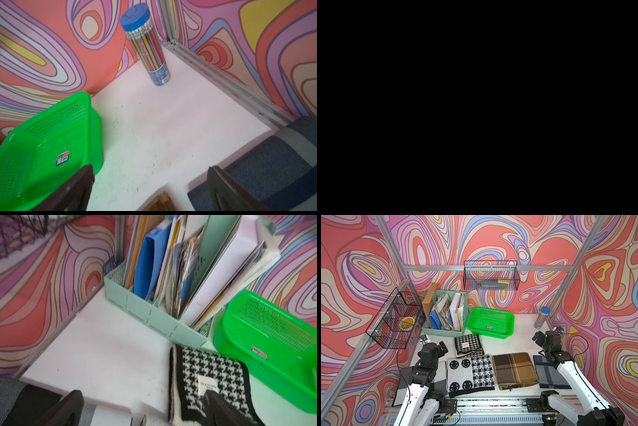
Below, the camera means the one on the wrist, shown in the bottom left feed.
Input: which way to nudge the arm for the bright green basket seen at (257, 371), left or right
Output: right
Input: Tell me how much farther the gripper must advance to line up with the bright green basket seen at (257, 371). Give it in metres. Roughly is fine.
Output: about 0.20m
